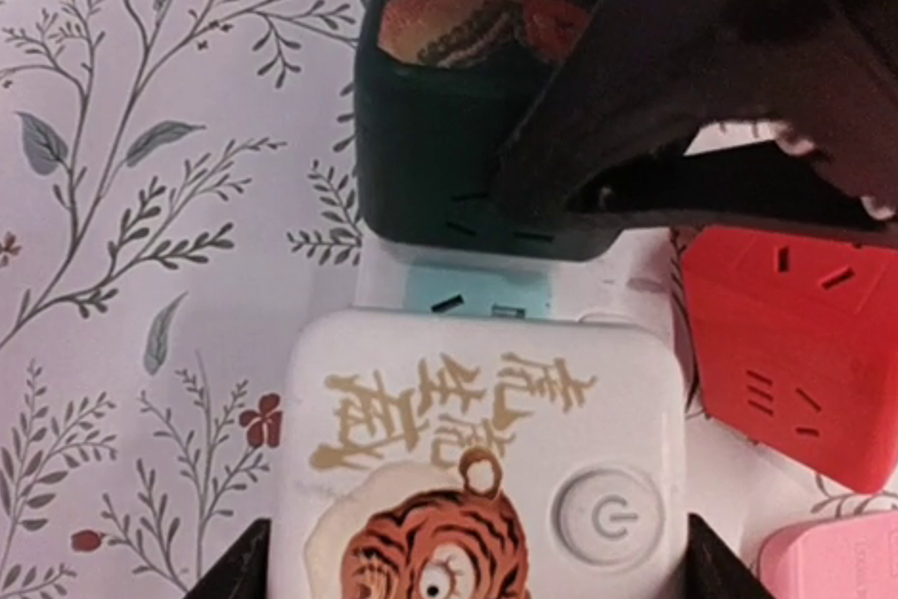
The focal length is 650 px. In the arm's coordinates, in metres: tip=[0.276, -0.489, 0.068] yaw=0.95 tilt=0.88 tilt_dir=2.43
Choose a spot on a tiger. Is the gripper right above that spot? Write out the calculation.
Tiger: at (437, 563)
Where the gripper would land: (475, 558)
Gap right in the picture: about -0.007 m
Gap up in the picture: about 0.001 m
Picture right, in the arm's axes = (cos(yaw), sin(yaw)) = (cos(0.95), sin(0.95)) = (0.582, 0.813)
Picture up, in the arm's axes = (-sin(yaw), cos(yaw)) = (-0.813, 0.582)
Move = gap right * picture right + gap up * picture up = -0.007 * (0.582, 0.813) + 0.001 * (-0.813, 0.582) = (-0.005, -0.005) m
Target = tip + move = (0.276, -0.489) + (-0.005, -0.005) = (0.271, -0.494) m
Length of the move = sqrt((-0.005)^2 + (-0.005)^2) = 0.007 m
Lined up (within 0.02 m)? 0.007 < 0.02, so yes
